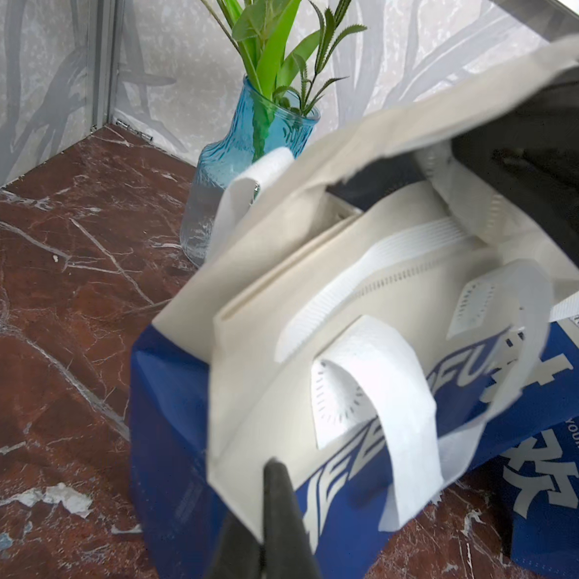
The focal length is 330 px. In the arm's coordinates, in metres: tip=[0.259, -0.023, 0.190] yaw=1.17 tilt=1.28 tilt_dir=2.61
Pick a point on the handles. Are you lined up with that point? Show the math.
Handles: at (375, 389)
Where the gripper would land if lowered vertically: (161, 567)
Offset right in the image ≈ 0.022 m
Offset up in the image ≈ 0.017 m
Image right, in the arm's axes = (cos(yaw), sin(yaw)) = (cos(1.17), sin(1.17)) = (0.390, 0.921)
Image up, in the arm's axes = (-sin(yaw), cos(yaw)) = (-0.921, 0.390)
Move = offset right · image right + offset up · image up = 0.022 · (0.390, 0.921) + 0.017 · (-0.921, 0.390) = (-0.007, 0.027) m
New position = tip + move = (0.259, -0.023) + (-0.007, 0.027) = (0.252, 0.004) m
Length of the move = √((-0.007)² + 0.027²) = 0.028 m
Lined up (within 0.02 m)? 0.028 ≥ 0.02, so no
